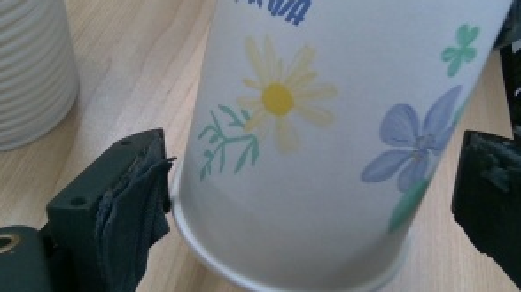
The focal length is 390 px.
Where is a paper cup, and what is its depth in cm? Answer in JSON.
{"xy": [357, 22], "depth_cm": 6.5}
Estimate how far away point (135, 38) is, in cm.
21.0
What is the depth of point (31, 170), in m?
0.16
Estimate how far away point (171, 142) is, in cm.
18.6
